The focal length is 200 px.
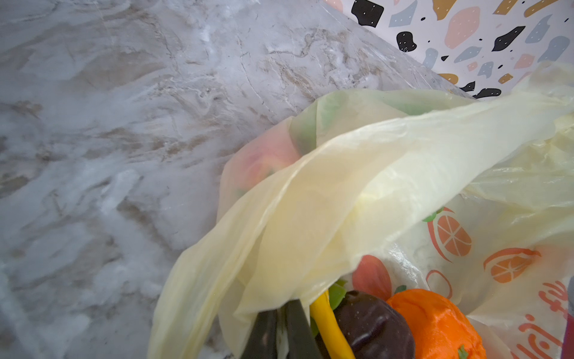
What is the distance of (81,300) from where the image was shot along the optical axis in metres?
0.101

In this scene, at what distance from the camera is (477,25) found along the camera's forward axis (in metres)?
0.352

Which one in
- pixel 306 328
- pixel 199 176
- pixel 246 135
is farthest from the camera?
pixel 246 135

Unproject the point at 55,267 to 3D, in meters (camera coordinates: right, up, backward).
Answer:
(-0.115, -0.038, -0.101)

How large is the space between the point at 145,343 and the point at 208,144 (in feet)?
0.386

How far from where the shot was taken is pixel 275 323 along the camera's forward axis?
69mm

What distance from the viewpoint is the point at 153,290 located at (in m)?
0.112

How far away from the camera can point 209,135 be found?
0.157 metres

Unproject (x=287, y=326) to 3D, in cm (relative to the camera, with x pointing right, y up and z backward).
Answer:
(0.1, -4.4, -6.8)

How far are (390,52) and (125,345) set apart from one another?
0.450 metres

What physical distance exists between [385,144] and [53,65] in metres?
0.205

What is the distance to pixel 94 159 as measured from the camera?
0.123 meters

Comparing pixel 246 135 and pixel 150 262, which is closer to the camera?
pixel 150 262

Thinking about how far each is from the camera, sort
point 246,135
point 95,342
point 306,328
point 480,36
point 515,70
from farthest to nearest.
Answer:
point 515,70 > point 480,36 > point 246,135 > point 95,342 > point 306,328

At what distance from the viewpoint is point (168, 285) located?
11.1cm

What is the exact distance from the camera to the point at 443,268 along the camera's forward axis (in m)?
0.206

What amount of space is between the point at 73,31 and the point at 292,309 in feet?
0.728

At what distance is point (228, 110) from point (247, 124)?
0.019 m

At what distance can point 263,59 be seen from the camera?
0.686 ft

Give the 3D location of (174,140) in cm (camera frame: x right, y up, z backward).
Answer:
(-7.9, 3.1, -14.5)

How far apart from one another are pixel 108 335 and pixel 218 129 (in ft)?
0.436

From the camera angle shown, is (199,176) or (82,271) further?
(199,176)
